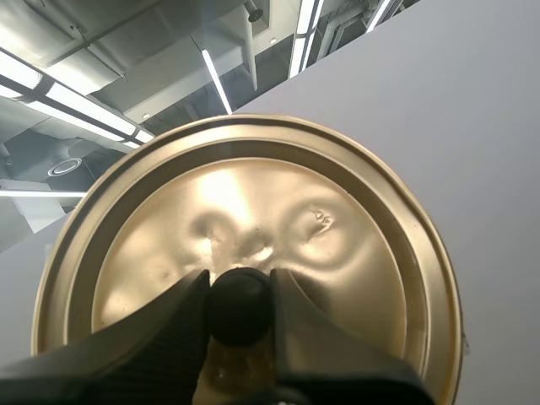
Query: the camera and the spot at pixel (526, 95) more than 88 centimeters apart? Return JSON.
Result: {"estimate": false}
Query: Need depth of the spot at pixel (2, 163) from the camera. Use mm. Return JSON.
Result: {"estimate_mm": 2294}
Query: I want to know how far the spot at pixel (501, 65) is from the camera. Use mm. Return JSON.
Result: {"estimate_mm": 439}
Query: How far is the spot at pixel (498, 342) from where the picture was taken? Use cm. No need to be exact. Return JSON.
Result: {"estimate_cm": 43}
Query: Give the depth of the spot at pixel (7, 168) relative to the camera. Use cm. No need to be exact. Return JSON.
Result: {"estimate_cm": 233}
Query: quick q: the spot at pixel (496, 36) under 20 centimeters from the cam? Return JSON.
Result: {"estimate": false}
